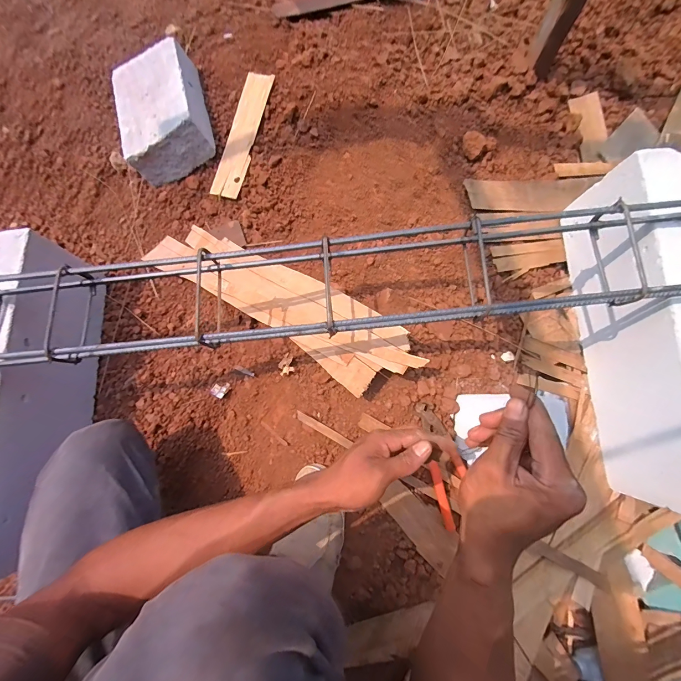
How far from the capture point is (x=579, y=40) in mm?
839

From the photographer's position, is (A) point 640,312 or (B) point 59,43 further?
(B) point 59,43

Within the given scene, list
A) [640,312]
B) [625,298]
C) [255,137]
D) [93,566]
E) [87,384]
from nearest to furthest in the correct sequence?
1. [93,566]
2. [625,298]
3. [640,312]
4. [87,384]
5. [255,137]

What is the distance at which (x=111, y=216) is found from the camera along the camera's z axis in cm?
84.5

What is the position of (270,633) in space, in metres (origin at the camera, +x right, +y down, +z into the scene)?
(-0.038, 0.160, 0.178)

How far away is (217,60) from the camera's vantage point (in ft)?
2.873

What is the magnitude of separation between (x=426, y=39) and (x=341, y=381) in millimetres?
915

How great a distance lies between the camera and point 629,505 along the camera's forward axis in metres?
0.629

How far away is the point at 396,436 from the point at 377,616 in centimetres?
39.2

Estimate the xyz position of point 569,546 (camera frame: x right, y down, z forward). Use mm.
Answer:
(417, 376, 593)

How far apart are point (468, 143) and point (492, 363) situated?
1.657ft

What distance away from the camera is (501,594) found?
0.846ft

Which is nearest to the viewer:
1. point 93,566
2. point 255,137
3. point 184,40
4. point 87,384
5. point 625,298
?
point 93,566

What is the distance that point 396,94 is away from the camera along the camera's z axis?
2.519ft

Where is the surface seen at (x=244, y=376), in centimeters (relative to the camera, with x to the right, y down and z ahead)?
(-20.0, 7.5, 67.9)

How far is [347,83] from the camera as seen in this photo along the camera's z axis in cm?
75.7

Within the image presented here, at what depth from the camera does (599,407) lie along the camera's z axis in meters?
0.659

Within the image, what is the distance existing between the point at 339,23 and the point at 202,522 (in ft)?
3.700

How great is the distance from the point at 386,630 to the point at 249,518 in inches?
15.27

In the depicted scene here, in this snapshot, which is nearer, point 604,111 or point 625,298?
point 625,298

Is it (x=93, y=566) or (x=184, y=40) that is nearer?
(x=93, y=566)

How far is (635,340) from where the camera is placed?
0.570 m

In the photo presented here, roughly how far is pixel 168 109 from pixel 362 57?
0.478 metres
